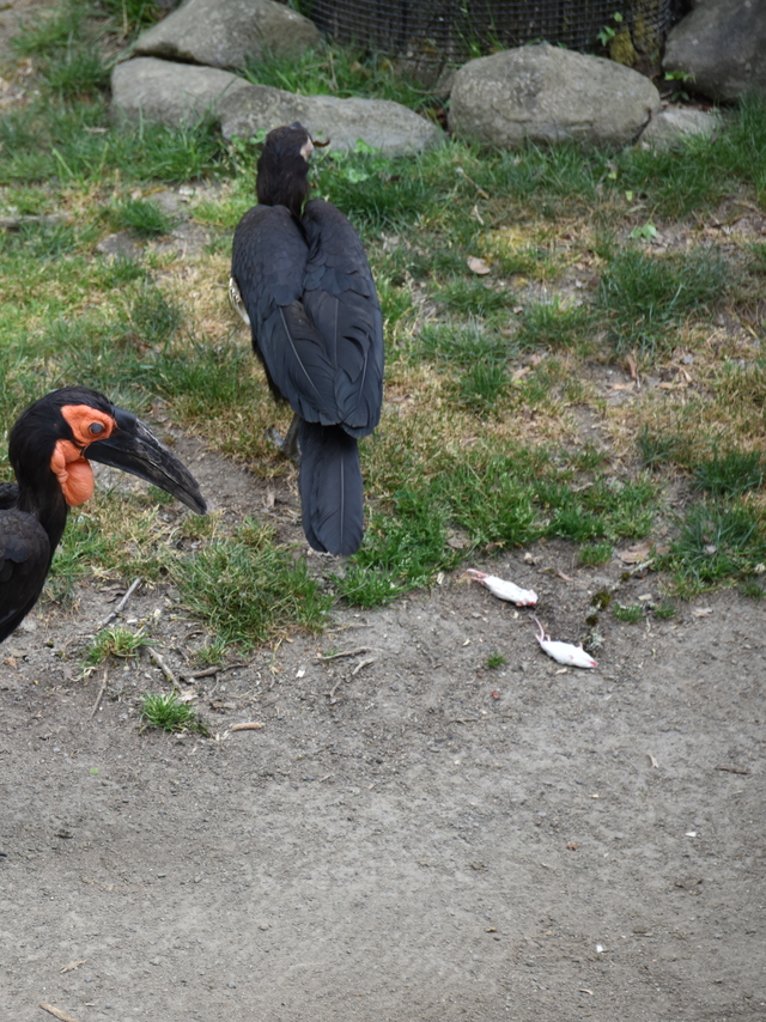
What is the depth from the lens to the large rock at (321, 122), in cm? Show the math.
Edges: (218, 108), (445, 137)
Actual size across the line of sight ≈ 37.5 cm
Apparent size = √((445 − 218)² + (137 − 108)²) = 229 px
Focal length ≈ 8060 px
Distance = focal length × actual size ÷ apparent size = 8060 × 37.5 ÷ 229 = 1319.9 cm
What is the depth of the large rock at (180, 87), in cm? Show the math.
Edges: (111, 76), (247, 84)
Actual size across the line of sight ≈ 22.5 cm
Apparent size = √((247 − 111)² + (84 − 76)²) = 136 px
Distance = focal length × actual size ÷ apparent size = 8060 × 22.5 ÷ 136 = 1333.5 cm
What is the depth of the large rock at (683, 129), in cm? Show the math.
Edges: (637, 141), (719, 117)
Actual size across the line of sight ≈ 13.9 cm
Apparent size = √((719 − 637)² + (141 − 117)²) = 85 px
Distance = focal length × actual size ÷ apparent size = 8060 × 13.9 ÷ 85 = 1318.0 cm
